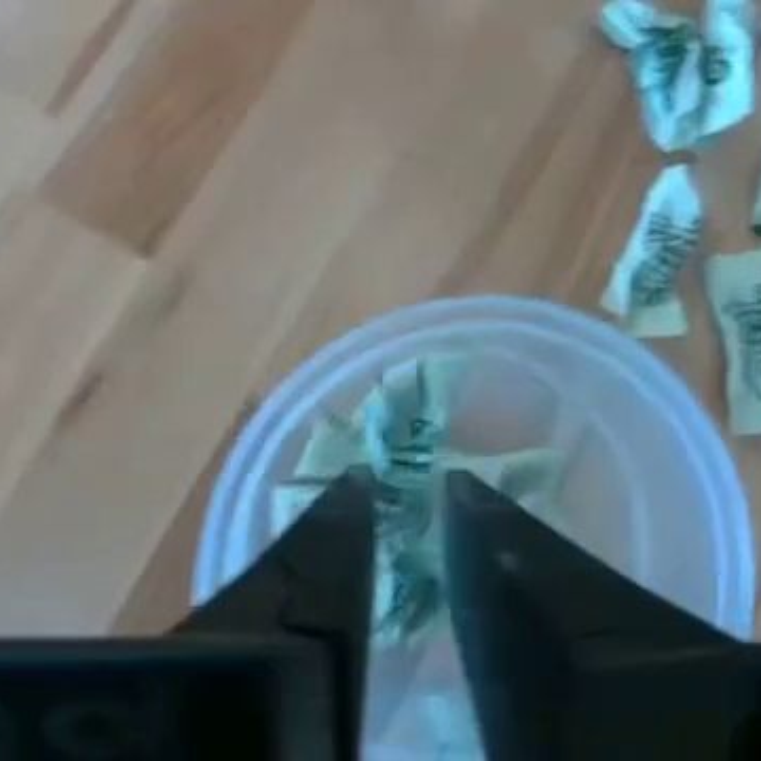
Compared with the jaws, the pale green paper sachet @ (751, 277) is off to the right.
